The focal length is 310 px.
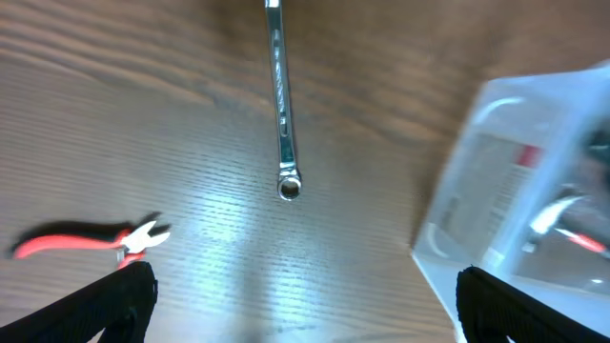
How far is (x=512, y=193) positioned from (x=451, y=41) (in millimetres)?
124

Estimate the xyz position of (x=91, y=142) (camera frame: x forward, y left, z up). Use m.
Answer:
(0.216, 0.152, 0.021)

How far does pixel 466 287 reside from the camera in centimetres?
9.0

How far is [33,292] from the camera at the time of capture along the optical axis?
0.242 meters

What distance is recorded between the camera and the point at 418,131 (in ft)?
0.805

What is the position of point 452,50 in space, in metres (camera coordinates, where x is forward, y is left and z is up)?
(0.230, -0.109, 0.091)

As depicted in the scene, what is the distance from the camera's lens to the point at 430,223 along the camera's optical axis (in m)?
0.255

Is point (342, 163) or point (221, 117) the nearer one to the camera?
point (221, 117)

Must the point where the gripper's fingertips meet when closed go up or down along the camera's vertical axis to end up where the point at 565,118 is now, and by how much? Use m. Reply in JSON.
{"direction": "up", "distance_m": 0.060}

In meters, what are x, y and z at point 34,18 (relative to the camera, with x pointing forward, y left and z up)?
(0.191, 0.169, 0.095)

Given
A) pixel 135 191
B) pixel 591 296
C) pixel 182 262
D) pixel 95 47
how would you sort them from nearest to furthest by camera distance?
pixel 95 47, pixel 135 191, pixel 182 262, pixel 591 296

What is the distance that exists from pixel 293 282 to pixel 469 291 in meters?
0.202

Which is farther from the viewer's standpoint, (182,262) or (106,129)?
(182,262)

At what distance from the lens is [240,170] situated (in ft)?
0.773

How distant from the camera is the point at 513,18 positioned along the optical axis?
22.9 centimetres

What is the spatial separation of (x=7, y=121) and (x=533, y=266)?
0.451 m

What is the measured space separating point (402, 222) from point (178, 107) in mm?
201

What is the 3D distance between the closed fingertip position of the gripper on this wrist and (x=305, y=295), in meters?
0.197

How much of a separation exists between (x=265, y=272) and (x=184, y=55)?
0.589 feet

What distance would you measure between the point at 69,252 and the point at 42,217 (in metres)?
0.032

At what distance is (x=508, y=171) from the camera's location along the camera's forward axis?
0.180 m

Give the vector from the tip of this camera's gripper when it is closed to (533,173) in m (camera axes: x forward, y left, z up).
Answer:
(0.064, -0.119, 0.033)

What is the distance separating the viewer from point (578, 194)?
0.919ft

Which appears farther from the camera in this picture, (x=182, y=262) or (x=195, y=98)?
(x=182, y=262)

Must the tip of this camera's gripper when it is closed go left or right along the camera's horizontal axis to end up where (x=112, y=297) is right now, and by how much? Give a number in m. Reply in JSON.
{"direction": "left", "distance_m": 0.047}

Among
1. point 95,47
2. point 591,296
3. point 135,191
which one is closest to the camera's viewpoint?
point 95,47

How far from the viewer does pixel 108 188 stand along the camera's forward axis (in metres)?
0.226
